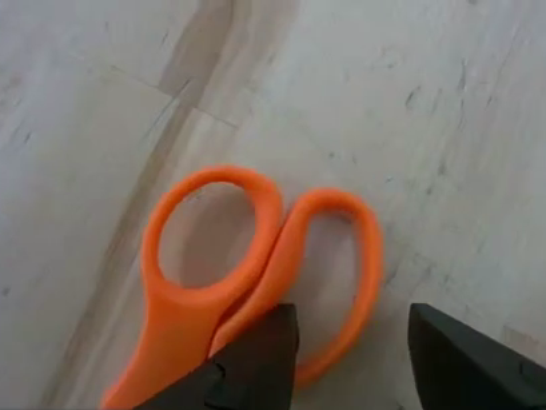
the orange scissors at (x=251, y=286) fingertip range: 2.9 cm
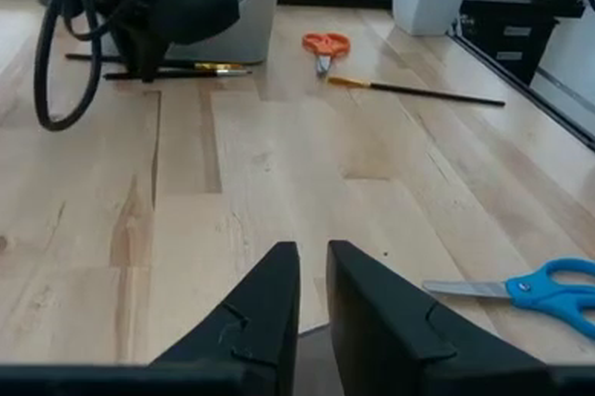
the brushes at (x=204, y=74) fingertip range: 37.2 cm
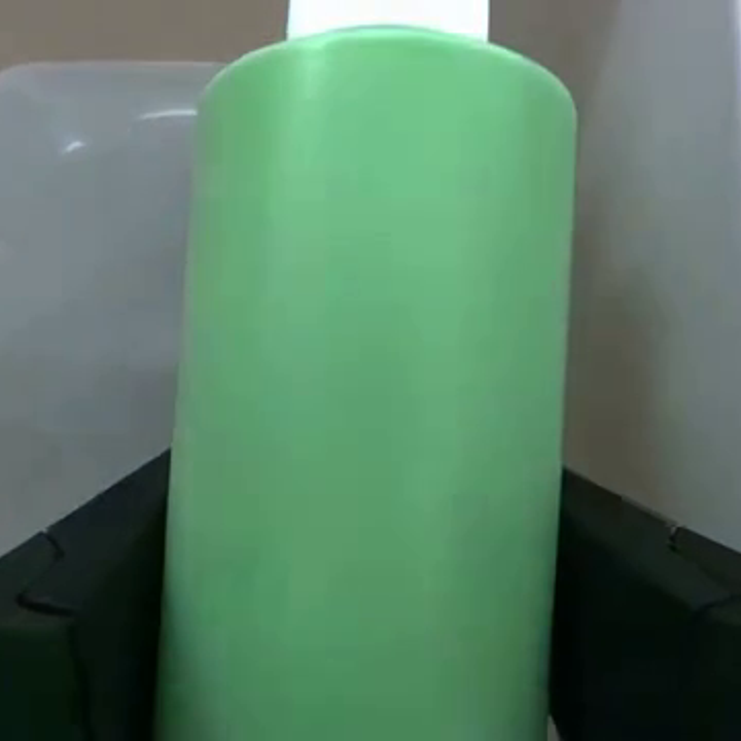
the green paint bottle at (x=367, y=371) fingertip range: 4.3 cm
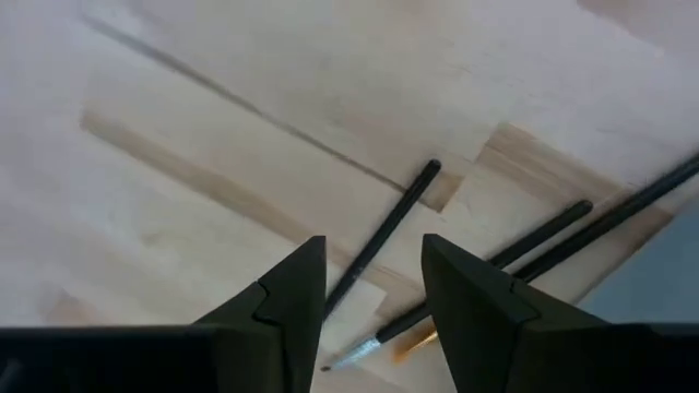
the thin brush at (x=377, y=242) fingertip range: 4.5 cm
